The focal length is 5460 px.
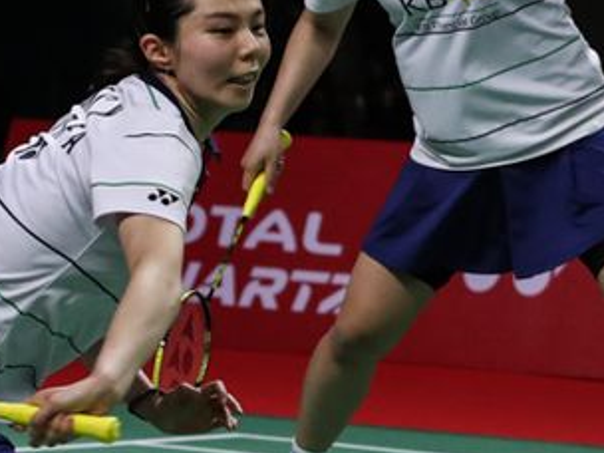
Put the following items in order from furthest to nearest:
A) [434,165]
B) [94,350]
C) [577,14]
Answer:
[577,14] → [434,165] → [94,350]

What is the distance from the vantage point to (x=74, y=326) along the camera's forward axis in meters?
9.33

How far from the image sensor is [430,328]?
71.4 ft

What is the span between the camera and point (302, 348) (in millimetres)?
21958

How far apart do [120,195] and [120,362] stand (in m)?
0.48

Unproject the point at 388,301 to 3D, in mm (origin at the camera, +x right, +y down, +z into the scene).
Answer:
(195, 168, 12340)

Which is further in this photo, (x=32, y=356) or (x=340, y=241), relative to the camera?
(x=340, y=241)

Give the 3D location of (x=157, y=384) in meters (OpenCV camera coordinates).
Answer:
(-0.25, 0.27, 9.46)

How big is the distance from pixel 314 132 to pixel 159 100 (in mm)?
22624

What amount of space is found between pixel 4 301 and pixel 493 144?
2988mm

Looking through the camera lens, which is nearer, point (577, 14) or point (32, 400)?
point (32, 400)

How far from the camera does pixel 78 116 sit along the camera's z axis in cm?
925

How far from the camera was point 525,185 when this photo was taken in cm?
1196

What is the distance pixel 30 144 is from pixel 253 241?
509 inches

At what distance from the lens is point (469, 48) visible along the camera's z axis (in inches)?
469

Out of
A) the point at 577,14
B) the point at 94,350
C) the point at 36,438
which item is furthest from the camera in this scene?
the point at 577,14

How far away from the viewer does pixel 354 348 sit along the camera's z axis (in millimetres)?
12465

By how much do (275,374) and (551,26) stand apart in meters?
9.14

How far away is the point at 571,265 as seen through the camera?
21.1 m

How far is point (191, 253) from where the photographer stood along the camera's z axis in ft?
74.2

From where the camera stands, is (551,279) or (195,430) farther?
(551,279)

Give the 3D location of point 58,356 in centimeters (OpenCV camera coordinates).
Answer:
(-42, 22, 942)

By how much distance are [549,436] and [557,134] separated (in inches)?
239
